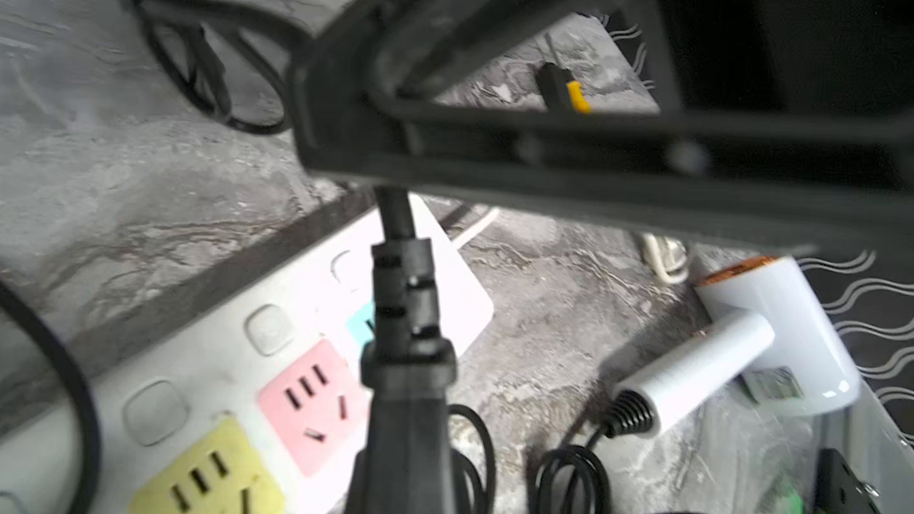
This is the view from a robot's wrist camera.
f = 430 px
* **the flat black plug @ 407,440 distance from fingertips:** 2 centimetres
